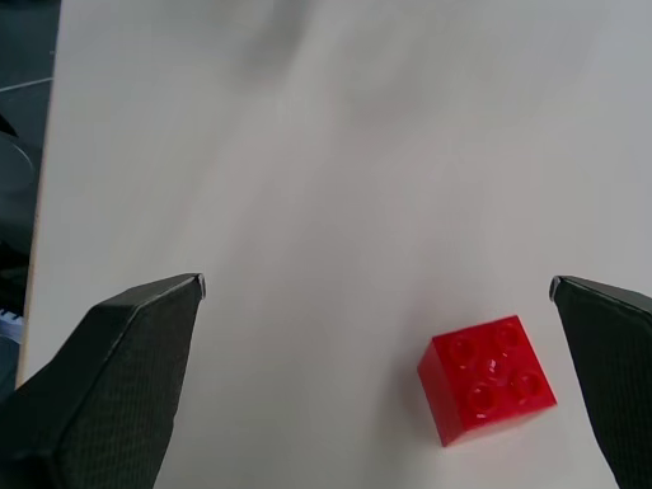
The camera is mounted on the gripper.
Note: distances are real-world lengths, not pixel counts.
How far does point [310, 158] sit from point [186, 292]?
Answer: around 5.7 inches
i need the depth for point [27, 348]
Answer: around 7.4 inches
which one closer to camera, point [57, 189] or point [170, 422]?
Answer: point [170, 422]
